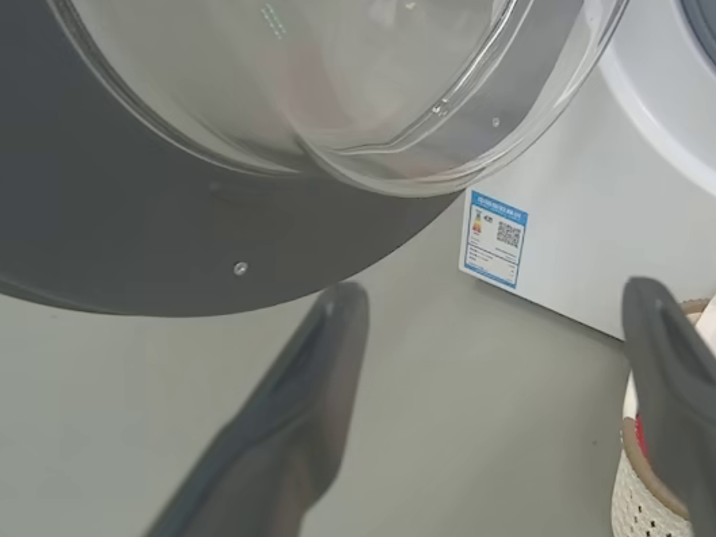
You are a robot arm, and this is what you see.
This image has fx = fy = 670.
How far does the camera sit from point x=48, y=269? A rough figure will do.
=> It's about 28 centimetres away.
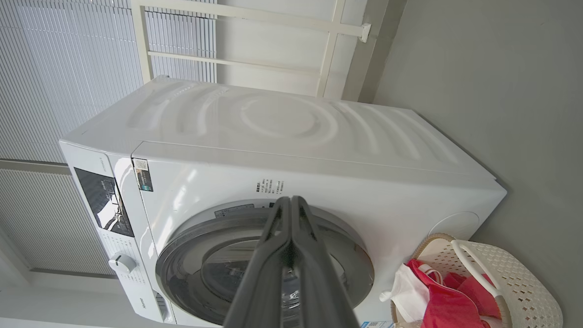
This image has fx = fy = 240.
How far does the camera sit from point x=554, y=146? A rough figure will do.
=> It's about 40 centimetres away.
